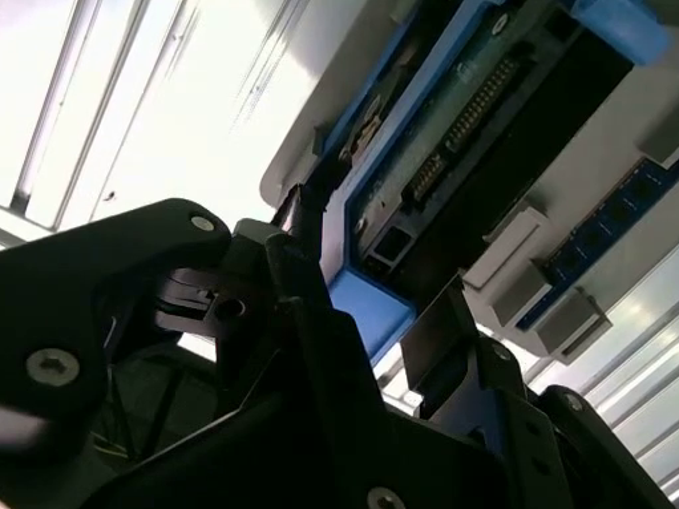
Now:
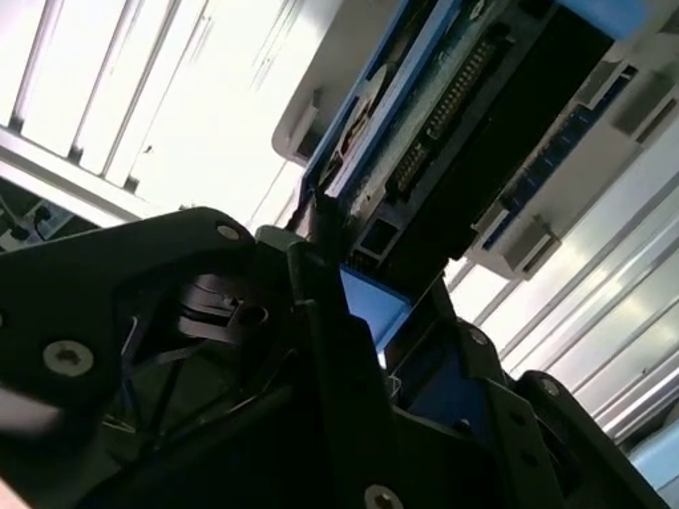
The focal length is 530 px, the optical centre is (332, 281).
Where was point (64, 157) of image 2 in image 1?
[6, 207]
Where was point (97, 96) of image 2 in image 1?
[43, 134]
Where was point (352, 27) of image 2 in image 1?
[364, 49]
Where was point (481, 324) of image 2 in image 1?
hidden
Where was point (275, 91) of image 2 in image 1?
[266, 128]
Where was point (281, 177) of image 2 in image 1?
hidden
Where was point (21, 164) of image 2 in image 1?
out of view
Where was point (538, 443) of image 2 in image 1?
on the gripper
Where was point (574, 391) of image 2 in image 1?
hidden
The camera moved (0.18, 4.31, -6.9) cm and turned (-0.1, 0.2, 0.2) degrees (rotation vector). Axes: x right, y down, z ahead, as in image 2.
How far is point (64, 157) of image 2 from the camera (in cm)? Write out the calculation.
Match in image 1: (6, 207)
Lens distortion: small
With the camera's turn undone = (6, 207) rotated by (0.1, -0.2, -0.2) degrees = (3, 207)
Disparity in x = 3 - 64 = -61 px
Pixels from centre = 3 - 332 = -329 px
Depth = (focal length · move right - pixels from centre · move ahead) / disparity = (530 · 0.18 - (-329) · (-6.9)) / (-61) = (95.4 - 2270.1) / (-61) = -2174.7 / (-61) = 35.7 cm
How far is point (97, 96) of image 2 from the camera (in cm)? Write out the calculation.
Match in image 1: (43, 134)
Lens distortion: small
With the camera's turn undone = (43, 134) rotated by (0.1, -0.2, -0.2) degrees = (40, 134)
Disparity in x = 40 - 97 = -57 px
Pixels from centre = 40 - 332 = -292 px
Depth = (focal length · move right - pixels from centre · move ahead) / disparity = (530 · 0.18 - (-292) · (-6.9)) / (-57) = (95.4 - 2014.8) / (-57) = -1919.4 / (-57) = 33.7 cm
